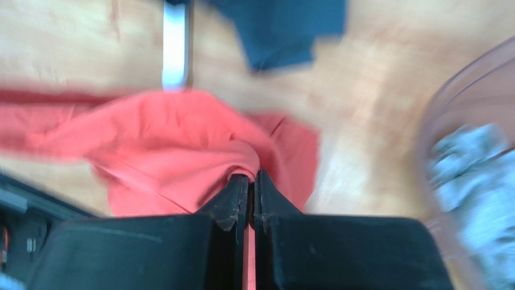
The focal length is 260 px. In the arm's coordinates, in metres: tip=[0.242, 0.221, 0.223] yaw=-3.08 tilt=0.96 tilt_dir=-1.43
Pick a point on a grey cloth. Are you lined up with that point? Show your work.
Grey cloth: at (472, 161)
Where the gripper would land if lowered vertically: (272, 167)
Error right in the image ≈ 0.221 m
Error up in the image ≈ 0.006 m
Image right, in the arm's axes = (cos(yaw), sin(yaw)) = (cos(-3.08), sin(-3.08)) = (-0.998, -0.062)
Image up, in the arm's axes = (-sin(yaw), cos(yaw)) = (0.062, -0.998)
Move = error right * image right + error up * image up = 0.221 * (-0.998, -0.062) + 0.006 * (0.062, -0.998) = (-0.220, -0.020) m
Target = tip + move = (0.242, 0.221) + (-0.220, -0.020) = (0.022, 0.201) m
Distance to move = sqrt((-0.220)^2 + (-0.020)^2) = 0.221 m
Lined up (within 0.02 m)? 0.221 >= 0.02, so no
